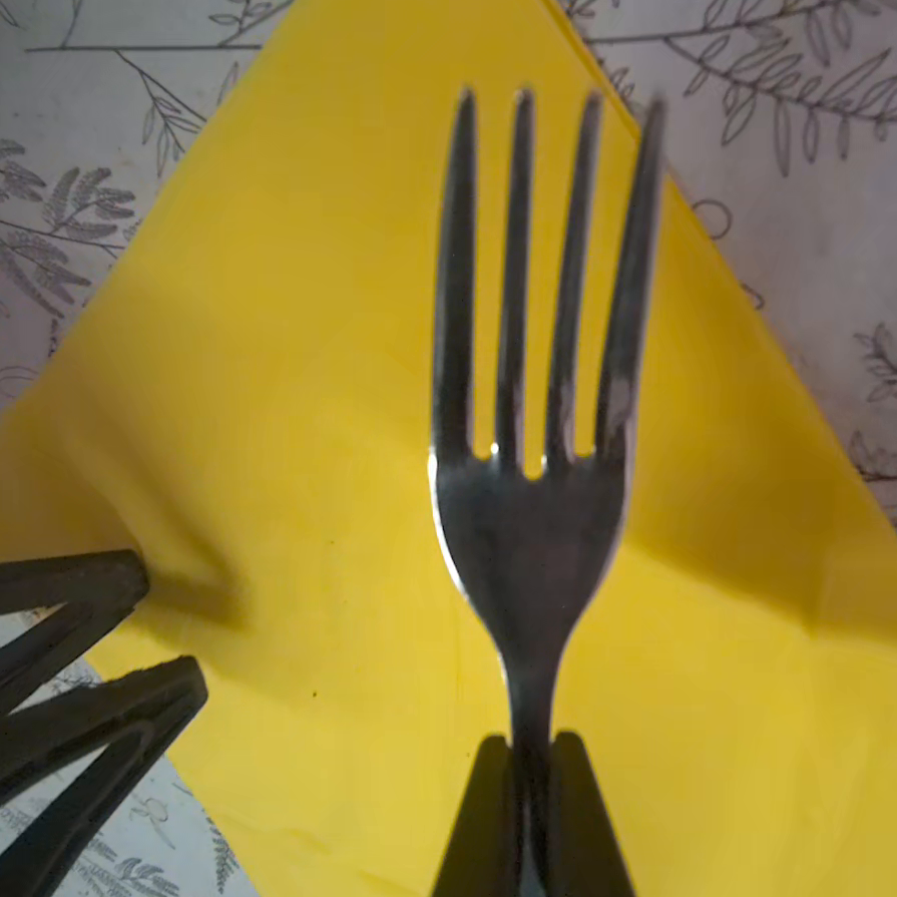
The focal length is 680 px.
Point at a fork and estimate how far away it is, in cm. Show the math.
Position in the image: (535, 555)
Edge pixels: (440, 537), (613, 555)
Size in the image = √((613 - 440)² + (555 - 537)²) = 174 px
Real size ≈ 2.2 cm
Depth = focal length × real size / size in the image = 680 × 2.2 / 174 = 8.6 cm
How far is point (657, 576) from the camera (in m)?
0.122
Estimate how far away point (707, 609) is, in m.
0.121
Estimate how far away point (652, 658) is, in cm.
12.8
